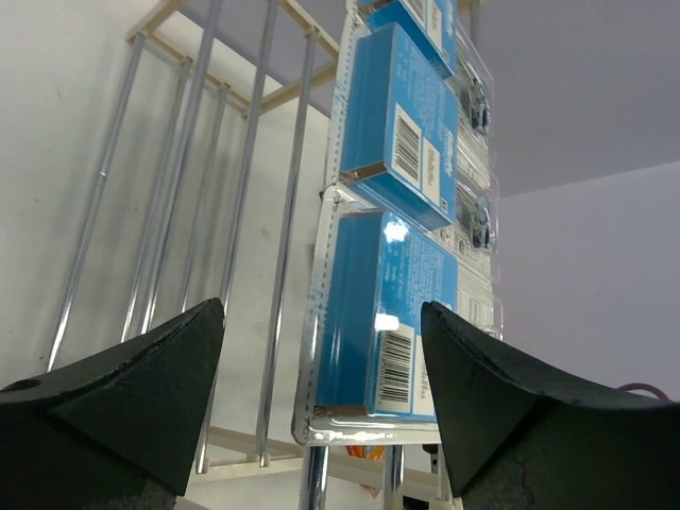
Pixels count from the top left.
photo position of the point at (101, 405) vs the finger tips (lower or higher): lower
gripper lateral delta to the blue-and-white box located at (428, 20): right by 5.4 centimetres
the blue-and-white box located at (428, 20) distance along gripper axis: 17.3 centimetres
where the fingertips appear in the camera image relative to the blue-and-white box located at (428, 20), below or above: below
